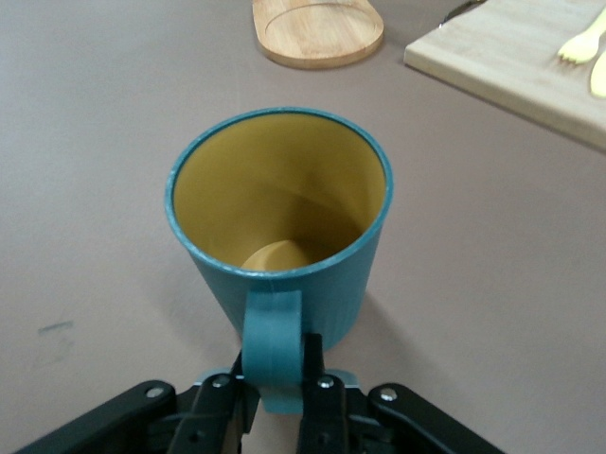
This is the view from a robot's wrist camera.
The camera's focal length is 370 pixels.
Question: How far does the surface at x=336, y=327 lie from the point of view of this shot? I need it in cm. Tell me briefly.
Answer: Estimated at 16.0 centimetres.

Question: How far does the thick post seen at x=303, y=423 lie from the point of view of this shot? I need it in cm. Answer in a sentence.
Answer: I don't see a thick post.

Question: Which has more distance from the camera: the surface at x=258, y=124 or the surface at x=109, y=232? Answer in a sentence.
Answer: The surface at x=109, y=232 is the farther one.

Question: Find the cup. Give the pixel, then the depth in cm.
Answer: x=279, y=218, 19.5 centimetres

